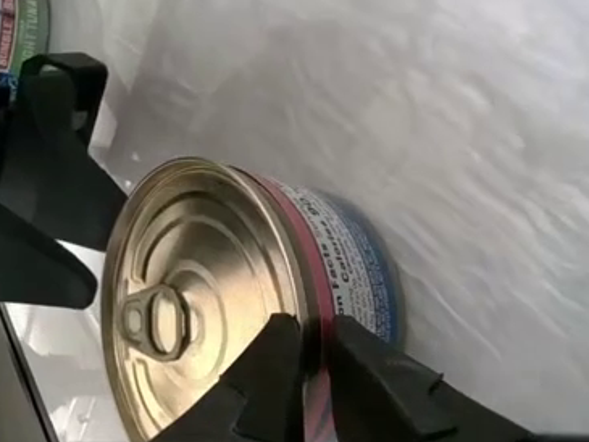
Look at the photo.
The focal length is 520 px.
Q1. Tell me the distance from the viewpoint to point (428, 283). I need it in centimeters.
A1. 13.6 centimeters

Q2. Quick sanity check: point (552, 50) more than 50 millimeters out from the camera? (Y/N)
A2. Y

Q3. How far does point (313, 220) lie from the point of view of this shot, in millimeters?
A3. 127 millimeters

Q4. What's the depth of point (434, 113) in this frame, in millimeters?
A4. 137 millimeters

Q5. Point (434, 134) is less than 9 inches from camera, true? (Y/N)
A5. Y

